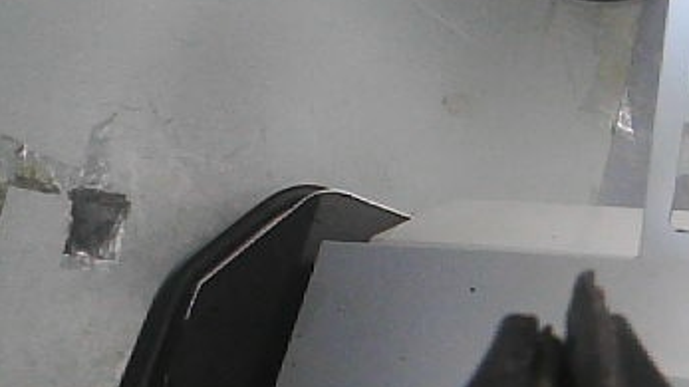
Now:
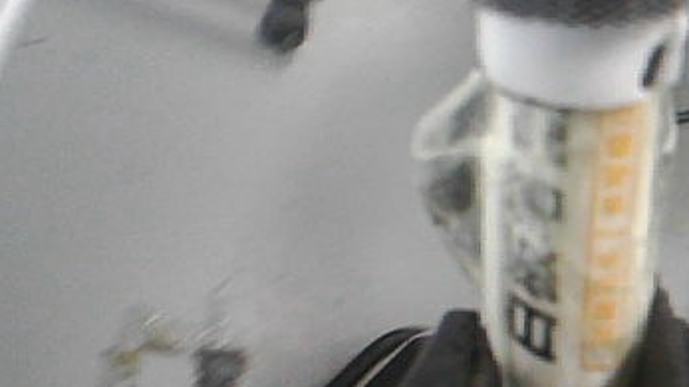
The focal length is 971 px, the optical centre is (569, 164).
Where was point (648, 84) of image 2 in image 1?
moved
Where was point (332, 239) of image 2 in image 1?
[233, 85]
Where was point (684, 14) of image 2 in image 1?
moved
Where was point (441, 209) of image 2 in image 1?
moved
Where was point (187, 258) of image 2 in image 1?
[68, 89]
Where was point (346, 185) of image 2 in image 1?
[251, 30]
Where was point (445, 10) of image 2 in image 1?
out of view
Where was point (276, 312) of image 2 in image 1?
[166, 156]
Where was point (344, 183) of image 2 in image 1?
[249, 28]
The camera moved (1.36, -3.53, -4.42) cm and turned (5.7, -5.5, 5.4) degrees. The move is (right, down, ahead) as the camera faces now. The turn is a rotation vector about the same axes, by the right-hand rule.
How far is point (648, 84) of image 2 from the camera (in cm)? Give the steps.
Match in image 1: it moved, so can't triangulate
Depth ≈ 8.7 cm
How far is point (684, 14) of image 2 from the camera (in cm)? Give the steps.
Match in image 1: it moved, so can't triangulate
Depth ≈ 8.7 cm
